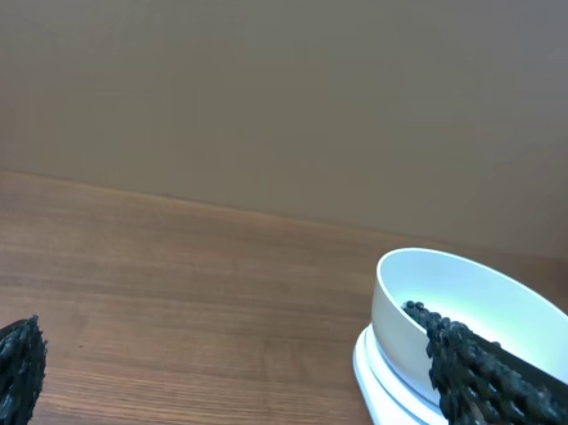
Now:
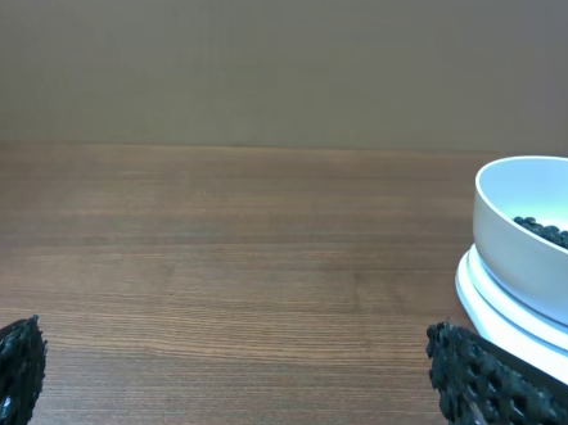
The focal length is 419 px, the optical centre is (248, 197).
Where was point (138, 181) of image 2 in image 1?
[62, 220]
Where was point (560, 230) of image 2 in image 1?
[442, 317]
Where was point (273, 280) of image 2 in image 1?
[186, 340]
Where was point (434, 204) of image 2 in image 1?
[344, 278]
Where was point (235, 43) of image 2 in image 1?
[182, 101]
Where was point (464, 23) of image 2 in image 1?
[385, 120]
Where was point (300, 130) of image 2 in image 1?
[231, 190]
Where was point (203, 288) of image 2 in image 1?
[115, 342]
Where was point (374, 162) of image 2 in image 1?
[296, 230]
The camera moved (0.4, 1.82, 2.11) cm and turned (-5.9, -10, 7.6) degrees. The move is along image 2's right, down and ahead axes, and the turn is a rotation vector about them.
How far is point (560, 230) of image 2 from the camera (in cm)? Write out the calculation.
Same point in image 1: (442, 317)
Lens distortion: small
Corrected for the turn = (442, 317) rotated by (5.9, 10, -7.6) degrees = (547, 248)
Disparity in y = 248 − 230 = 18 px
Pixels from centre = 248 − 197 = 51 px
Depth = (focal length × move down − pixels from centre × move ahead) / disparity = (419 × 1.82 − 51 × 2.11) / 18 = (762.58 − 107.61) / 18 = 654.97 / 18 = 36.4 cm
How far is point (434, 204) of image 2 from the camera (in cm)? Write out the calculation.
Same point in image 1: (344, 278)
Lens distortion: small
Corrected for the turn = (344, 278) rotated by (5.9, 10, -7.6) degrees = (431, 219)
Disparity in y = 219 − 204 = 15 px
Pixels from centre = 219 − 197 = 22 px
Depth = (focal length × move down − pixels from centre × move ahead) / disparity = (419 × 1.82 − 22 × 2.11) / 15 = (762.58 − 46.42) / 15 = 716.16 / 15 = 47.7 cm
